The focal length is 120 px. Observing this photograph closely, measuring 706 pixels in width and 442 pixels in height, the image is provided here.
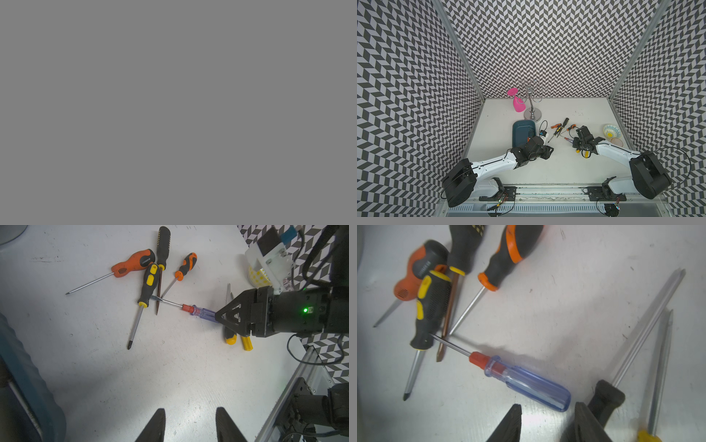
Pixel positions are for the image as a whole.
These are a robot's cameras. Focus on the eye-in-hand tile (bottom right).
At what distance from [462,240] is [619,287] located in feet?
0.487

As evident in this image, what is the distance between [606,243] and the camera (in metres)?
0.105

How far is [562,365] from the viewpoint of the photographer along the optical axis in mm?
113

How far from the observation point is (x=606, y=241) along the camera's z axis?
10.5 centimetres

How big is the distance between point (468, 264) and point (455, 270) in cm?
1.5

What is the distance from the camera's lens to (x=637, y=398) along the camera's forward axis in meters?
0.099

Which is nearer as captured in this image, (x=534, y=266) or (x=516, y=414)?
(x=516, y=414)

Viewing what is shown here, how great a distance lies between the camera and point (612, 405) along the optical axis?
0.089 metres

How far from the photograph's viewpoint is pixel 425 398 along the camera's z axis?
0.152 metres

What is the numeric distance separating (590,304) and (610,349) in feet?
0.132

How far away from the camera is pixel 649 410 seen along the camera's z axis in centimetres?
9.6

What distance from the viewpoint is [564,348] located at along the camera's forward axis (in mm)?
113

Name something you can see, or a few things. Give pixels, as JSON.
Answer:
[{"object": "clear-blue fluted screwdriver", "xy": [526, 384]}]

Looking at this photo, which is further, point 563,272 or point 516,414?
point 563,272

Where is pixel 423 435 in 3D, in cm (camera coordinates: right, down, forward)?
(-14.6, 11.4, 15.2)

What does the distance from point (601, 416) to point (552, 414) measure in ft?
0.143

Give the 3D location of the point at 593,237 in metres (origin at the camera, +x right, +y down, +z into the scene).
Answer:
(0.047, -0.083, 0.107)
